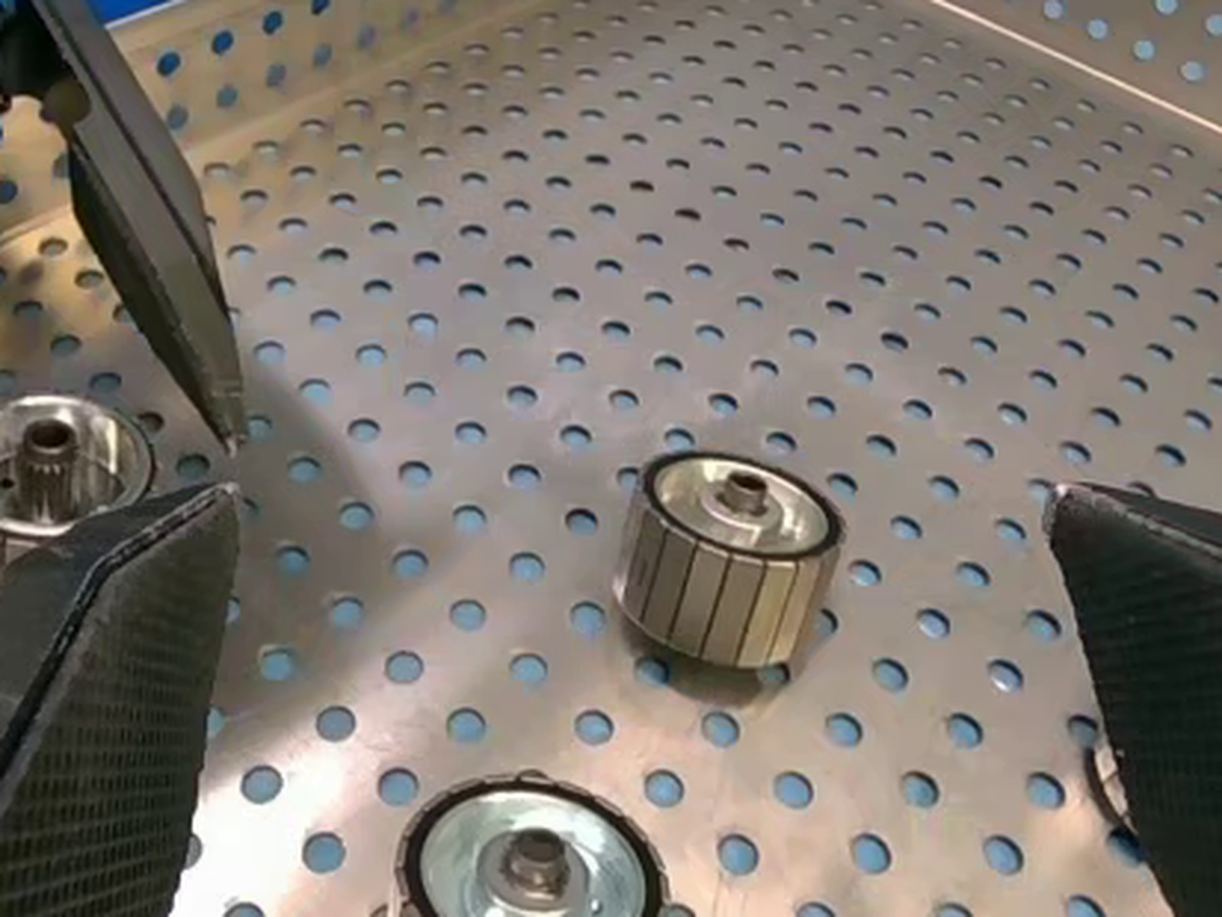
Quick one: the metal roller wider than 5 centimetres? no
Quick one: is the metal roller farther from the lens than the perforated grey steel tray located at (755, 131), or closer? closer
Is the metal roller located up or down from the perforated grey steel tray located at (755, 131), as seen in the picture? down
